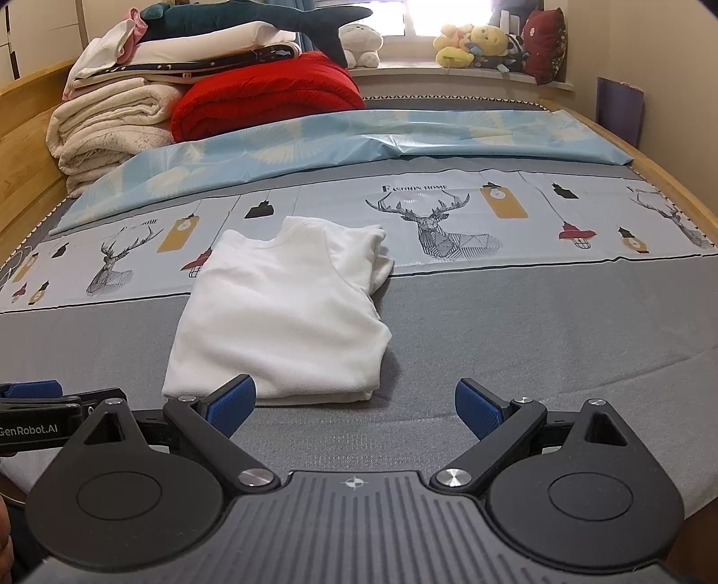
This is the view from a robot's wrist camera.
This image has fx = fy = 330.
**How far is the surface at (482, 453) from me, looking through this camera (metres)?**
0.066 m

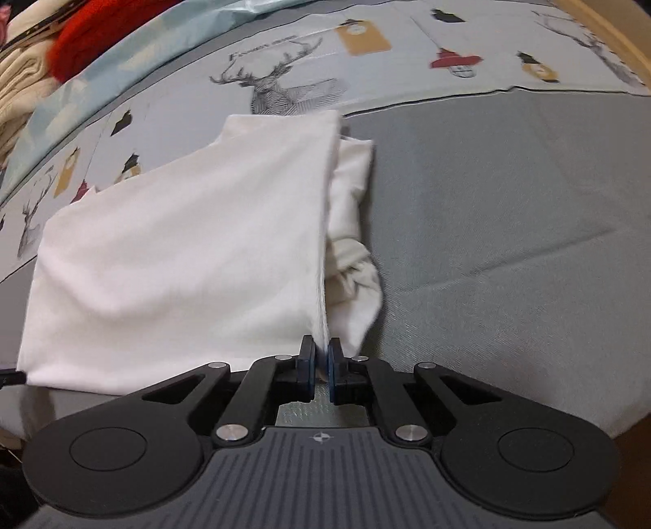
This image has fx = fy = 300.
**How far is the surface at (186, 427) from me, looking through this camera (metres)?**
0.058 m

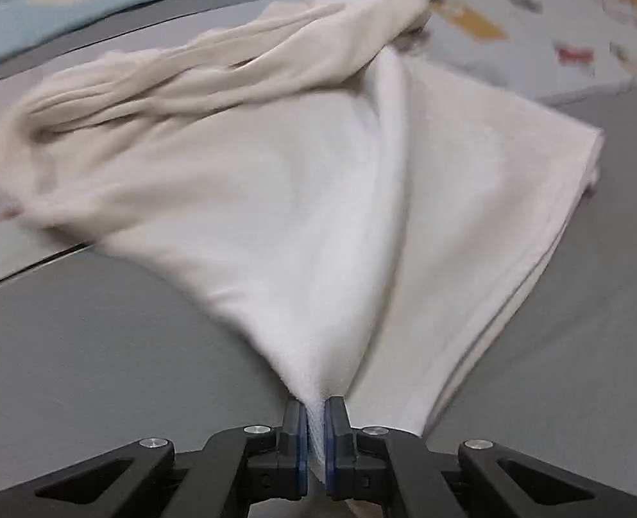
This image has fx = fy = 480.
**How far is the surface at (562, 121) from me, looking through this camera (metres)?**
0.359 m

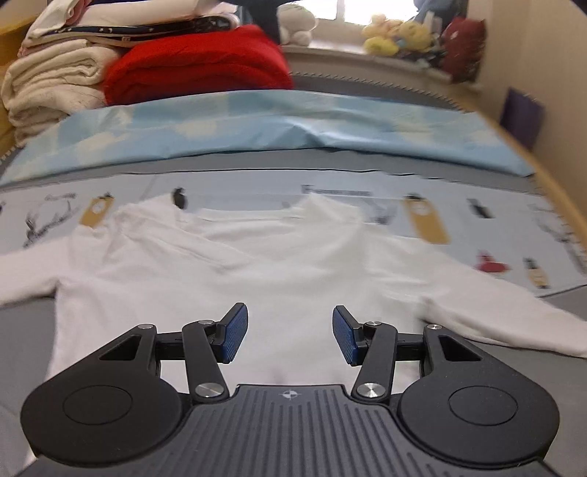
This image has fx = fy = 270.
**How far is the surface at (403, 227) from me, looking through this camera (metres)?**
0.433 m

